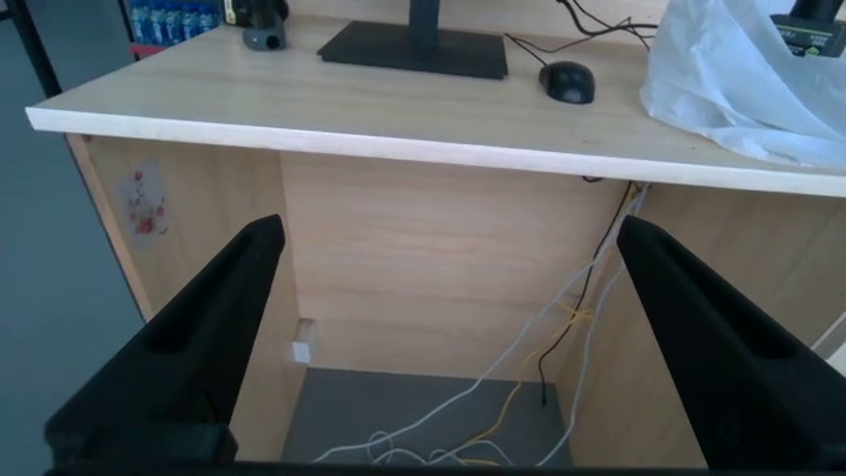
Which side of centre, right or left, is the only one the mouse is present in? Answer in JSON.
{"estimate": "right"}
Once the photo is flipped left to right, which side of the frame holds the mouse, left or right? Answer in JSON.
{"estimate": "left"}
